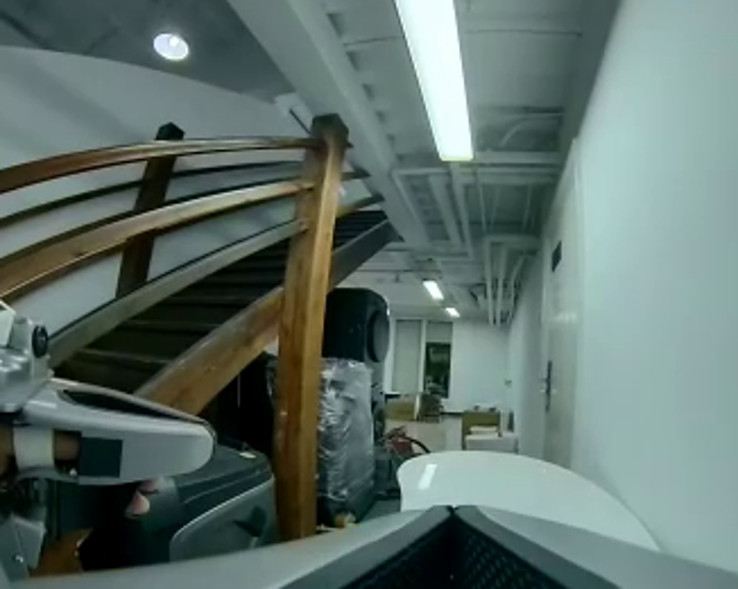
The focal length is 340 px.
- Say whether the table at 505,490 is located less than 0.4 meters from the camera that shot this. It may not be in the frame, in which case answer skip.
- no
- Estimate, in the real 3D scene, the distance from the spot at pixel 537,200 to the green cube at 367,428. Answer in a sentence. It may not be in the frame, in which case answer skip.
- skip
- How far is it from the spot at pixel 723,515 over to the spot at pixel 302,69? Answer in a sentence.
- The real-world distance between the spot at pixel 723,515 and the spot at pixel 302,69 is approximately 1.9 meters.
